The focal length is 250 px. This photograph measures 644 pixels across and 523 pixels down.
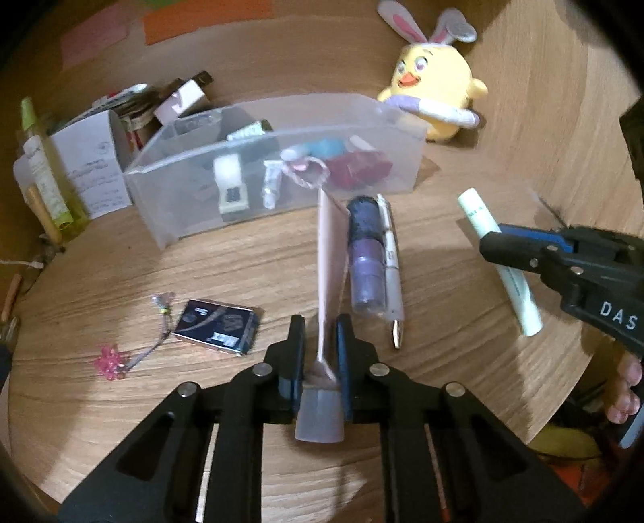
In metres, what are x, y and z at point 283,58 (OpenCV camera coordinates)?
(-0.060, -0.328, 0.297)

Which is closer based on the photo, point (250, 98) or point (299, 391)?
point (299, 391)

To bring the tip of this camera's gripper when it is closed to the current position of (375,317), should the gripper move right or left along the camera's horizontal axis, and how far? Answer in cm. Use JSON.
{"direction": "right", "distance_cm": 3.2}

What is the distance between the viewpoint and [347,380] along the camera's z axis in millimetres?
75

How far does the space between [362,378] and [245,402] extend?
39 millimetres

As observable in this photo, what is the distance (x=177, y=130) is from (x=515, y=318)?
394mm

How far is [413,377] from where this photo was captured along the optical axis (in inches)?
4.55

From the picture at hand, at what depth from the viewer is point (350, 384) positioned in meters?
0.073

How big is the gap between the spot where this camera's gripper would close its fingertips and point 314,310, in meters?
0.018

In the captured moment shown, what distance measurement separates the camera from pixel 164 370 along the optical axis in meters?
0.116

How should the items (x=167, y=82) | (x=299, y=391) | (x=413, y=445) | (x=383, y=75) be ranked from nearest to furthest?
(x=413, y=445)
(x=299, y=391)
(x=167, y=82)
(x=383, y=75)

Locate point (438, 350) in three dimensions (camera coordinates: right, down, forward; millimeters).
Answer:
(68, 51, 125)

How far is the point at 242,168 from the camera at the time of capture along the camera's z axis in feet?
0.551

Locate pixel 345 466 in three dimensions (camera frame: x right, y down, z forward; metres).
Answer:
(0.011, 0.095, 0.086)

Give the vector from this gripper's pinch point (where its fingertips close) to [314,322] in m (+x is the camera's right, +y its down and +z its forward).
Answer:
(-0.004, 0.001, 0.011)

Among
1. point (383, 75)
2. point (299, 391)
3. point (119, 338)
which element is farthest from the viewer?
point (383, 75)

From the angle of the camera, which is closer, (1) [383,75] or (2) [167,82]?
(2) [167,82]

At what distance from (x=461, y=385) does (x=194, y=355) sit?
0.136m

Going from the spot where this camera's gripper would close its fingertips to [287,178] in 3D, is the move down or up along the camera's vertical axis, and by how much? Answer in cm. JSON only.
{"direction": "up", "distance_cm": 10.1}

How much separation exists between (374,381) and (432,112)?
1.121ft

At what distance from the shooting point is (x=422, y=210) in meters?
0.216

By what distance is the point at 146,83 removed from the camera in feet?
0.786

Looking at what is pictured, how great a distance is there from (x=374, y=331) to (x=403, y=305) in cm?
2.6

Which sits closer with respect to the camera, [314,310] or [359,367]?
[359,367]

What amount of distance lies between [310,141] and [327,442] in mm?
185

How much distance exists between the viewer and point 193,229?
0.191 m

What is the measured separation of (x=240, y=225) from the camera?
0.205 m
